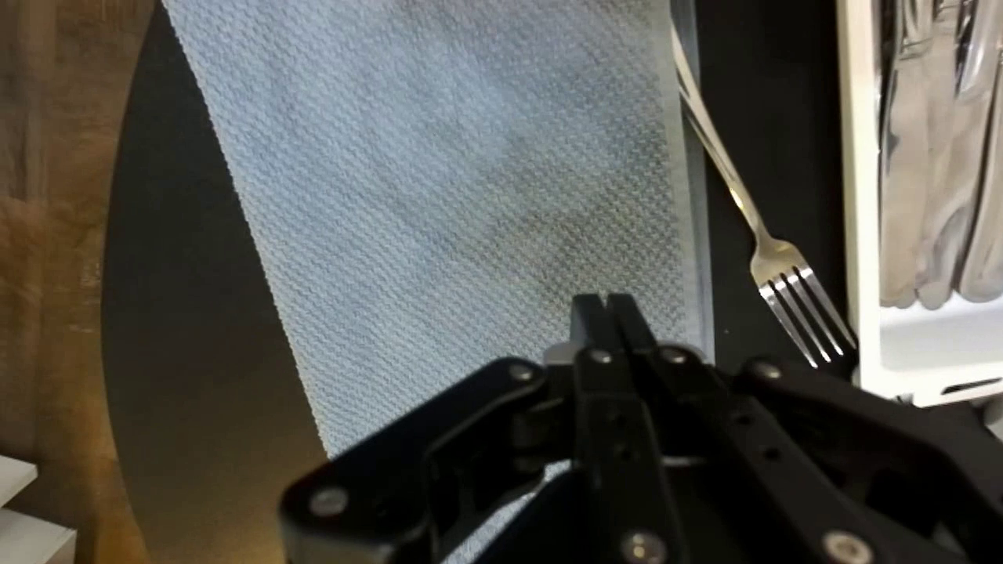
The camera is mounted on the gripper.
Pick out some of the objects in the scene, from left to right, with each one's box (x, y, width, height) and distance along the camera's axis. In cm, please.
- light blue cloth: [165, 0, 546, 455]; 26.4 cm
- silver fork: [671, 27, 185, 340]; 27.9 cm
- white cutlery tray: [835, 0, 168, 407]; 26.1 cm
- silver knife: [879, 0, 54, 307]; 24.6 cm

